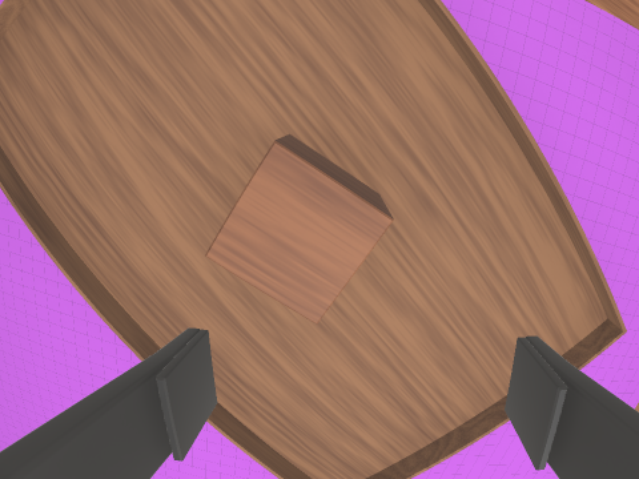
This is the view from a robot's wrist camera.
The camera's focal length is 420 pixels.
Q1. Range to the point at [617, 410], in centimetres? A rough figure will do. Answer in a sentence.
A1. The point at [617, 410] has a depth from the camera of 6 centimetres.

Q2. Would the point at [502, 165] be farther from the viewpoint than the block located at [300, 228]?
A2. Yes

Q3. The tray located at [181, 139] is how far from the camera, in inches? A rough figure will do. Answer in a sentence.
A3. The distance from the camera to the tray located at [181, 139] is 6 inches.

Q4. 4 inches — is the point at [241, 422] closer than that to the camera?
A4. No

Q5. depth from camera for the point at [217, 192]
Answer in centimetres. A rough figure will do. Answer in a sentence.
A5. The depth of the point at [217, 192] is 17 centimetres.

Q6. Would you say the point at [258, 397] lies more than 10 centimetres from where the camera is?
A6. Yes

